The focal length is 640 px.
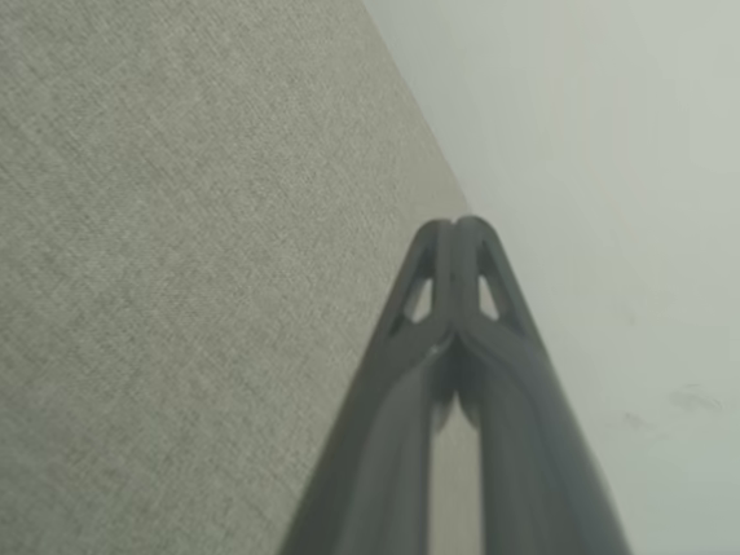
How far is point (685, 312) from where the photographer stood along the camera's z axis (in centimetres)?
74.0

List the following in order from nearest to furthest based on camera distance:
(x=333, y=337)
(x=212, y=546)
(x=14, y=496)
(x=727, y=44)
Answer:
(x=14, y=496) → (x=212, y=546) → (x=333, y=337) → (x=727, y=44)

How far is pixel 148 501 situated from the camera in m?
0.193

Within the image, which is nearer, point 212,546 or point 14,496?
point 14,496

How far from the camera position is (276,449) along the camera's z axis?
0.764 feet

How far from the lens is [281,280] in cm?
24.9

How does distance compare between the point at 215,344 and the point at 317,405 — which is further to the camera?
the point at 317,405

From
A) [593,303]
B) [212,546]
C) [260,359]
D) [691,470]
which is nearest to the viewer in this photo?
[212,546]

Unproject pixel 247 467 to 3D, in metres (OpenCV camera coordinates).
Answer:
(-0.038, 0.060, 0.222)

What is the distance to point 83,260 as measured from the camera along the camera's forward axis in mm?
185

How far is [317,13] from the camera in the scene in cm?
31.2

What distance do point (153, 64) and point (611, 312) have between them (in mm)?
677

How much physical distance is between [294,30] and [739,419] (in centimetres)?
84.0

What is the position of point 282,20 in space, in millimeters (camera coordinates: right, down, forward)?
(-40, -116, 284)

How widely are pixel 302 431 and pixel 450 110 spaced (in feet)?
1.531

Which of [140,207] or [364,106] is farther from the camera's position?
[364,106]

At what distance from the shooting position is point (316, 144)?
285 millimetres

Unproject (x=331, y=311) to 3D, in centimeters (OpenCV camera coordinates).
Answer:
(-1.5, 1.3, 27.1)

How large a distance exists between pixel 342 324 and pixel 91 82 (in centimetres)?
13.1

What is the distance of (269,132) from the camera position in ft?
0.848

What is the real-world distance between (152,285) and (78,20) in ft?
0.268

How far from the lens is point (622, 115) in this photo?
1.949 feet

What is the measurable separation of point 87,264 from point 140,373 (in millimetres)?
34
